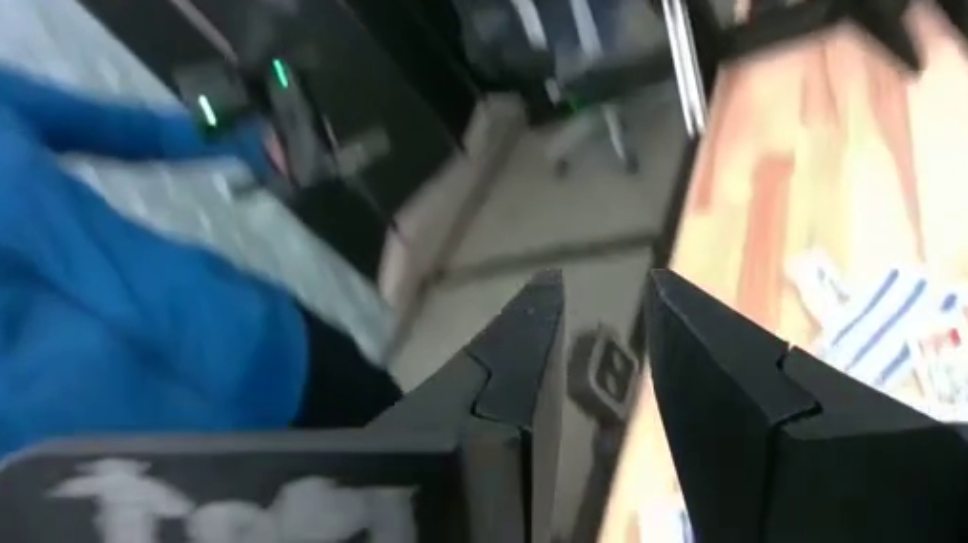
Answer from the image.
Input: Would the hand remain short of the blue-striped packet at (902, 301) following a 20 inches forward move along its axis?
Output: no
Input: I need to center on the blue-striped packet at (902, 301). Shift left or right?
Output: right
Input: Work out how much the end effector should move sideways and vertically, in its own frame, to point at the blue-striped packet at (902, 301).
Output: right by 7.7 inches; down by 5.3 inches
